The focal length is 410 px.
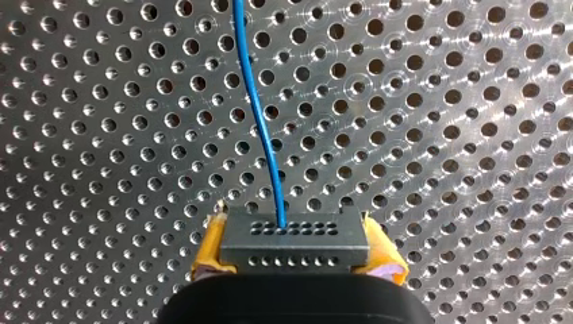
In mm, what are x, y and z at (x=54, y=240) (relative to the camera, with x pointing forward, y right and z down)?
(285, -163, 47)

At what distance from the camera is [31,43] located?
9.29 inches

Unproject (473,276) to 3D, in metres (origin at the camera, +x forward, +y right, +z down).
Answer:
(0.259, 0.118, 0.065)

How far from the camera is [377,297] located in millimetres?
81

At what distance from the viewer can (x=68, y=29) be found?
0.231 m

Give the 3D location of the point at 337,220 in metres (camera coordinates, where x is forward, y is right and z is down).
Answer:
(0.121, 0.015, 0.014)

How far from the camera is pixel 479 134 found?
8.97 inches

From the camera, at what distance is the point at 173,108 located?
241 mm

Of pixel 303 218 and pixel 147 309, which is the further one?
pixel 147 309

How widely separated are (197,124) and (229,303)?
0.177 metres

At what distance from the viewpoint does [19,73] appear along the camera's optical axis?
243 millimetres

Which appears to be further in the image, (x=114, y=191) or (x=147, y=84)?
(x=114, y=191)

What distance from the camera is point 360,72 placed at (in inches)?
8.77

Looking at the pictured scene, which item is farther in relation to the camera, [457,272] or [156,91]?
[457,272]

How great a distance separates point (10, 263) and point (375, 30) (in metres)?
0.296

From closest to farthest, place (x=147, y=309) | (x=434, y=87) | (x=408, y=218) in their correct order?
(x=434, y=87)
(x=408, y=218)
(x=147, y=309)

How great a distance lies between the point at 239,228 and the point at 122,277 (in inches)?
8.17

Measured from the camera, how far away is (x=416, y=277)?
0.264m

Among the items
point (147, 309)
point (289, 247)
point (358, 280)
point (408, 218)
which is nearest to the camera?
point (358, 280)

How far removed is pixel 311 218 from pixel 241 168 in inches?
5.25

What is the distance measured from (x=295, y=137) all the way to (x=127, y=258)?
0.483 ft

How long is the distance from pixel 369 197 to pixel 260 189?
68 millimetres

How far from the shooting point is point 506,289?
0.261 m
